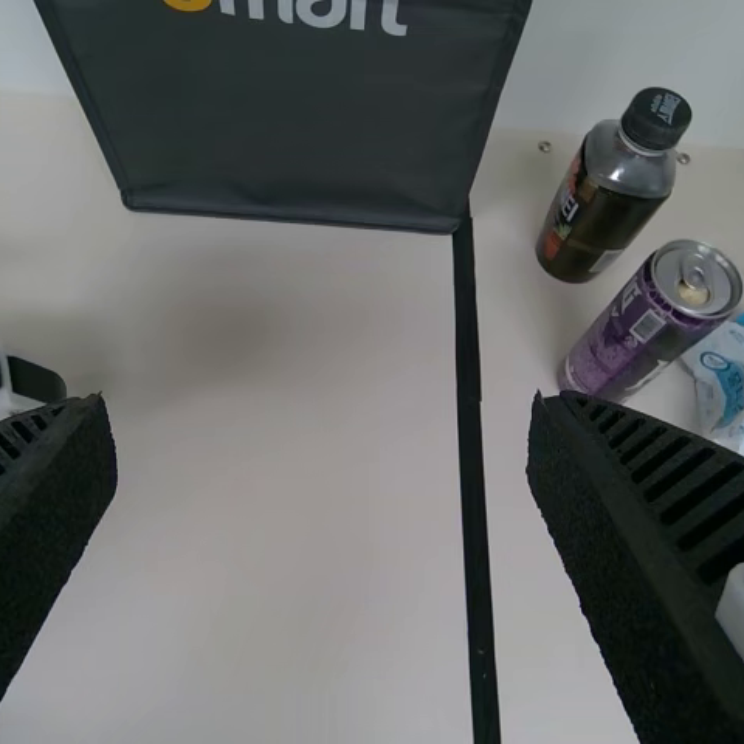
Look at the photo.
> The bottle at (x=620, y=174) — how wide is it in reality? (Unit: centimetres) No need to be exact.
The bottle at (x=620, y=174): about 7 cm.
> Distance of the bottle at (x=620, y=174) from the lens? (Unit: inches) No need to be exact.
Somewhere near 17 in.
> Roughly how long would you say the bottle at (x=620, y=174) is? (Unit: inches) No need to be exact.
About 6 in, I think.
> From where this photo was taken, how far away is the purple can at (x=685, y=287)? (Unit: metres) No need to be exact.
It's about 0.35 m away.
